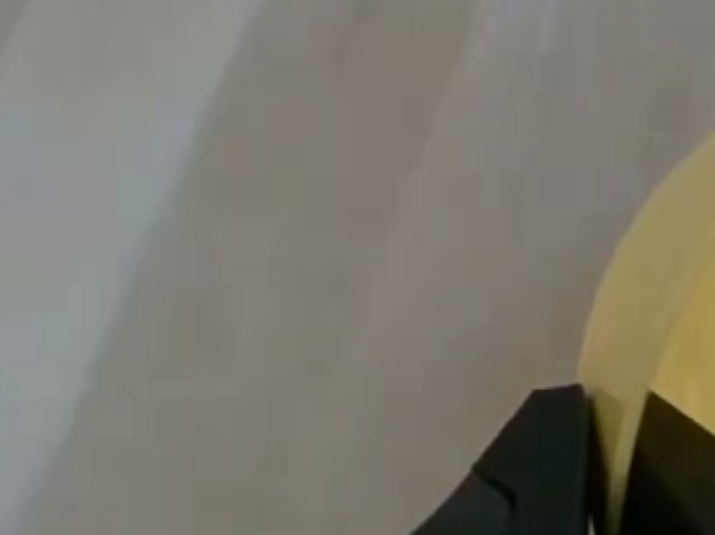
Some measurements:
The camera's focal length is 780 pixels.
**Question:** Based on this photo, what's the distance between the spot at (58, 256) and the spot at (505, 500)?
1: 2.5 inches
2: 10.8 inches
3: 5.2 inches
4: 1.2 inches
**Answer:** 3

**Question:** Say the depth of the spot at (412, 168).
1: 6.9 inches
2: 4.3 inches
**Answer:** 1

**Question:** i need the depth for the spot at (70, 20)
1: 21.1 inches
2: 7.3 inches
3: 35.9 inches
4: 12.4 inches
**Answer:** 2

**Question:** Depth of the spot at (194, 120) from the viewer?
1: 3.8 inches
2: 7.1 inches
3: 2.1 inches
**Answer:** 2

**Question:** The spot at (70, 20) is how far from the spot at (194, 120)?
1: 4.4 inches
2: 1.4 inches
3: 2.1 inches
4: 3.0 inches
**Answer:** 2

